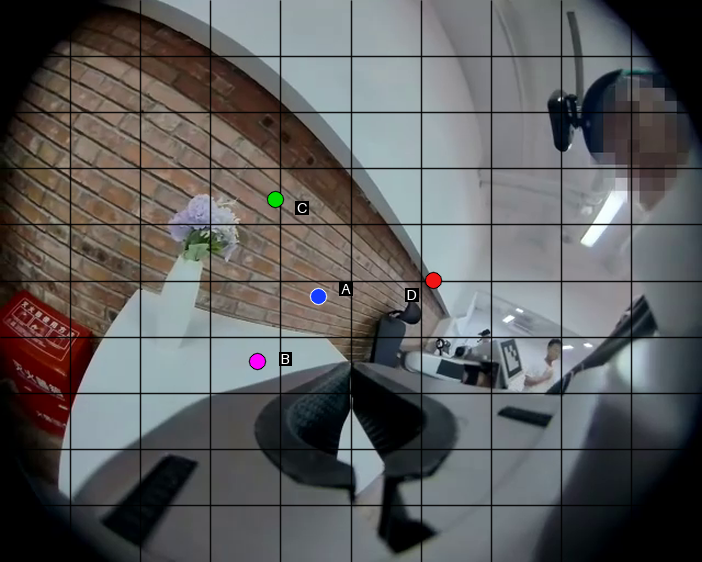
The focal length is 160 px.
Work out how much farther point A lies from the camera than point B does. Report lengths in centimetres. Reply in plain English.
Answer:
With point B set to zero depth, point A sits at 35.5 cm.
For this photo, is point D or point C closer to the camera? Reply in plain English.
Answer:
Measured from the camera, the closer of point D and point C is point C.
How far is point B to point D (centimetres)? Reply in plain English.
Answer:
distance from point B to point D is roughly 134.6 cm
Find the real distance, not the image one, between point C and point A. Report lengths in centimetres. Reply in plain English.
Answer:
Point C and point A are 45.0 cm apart.
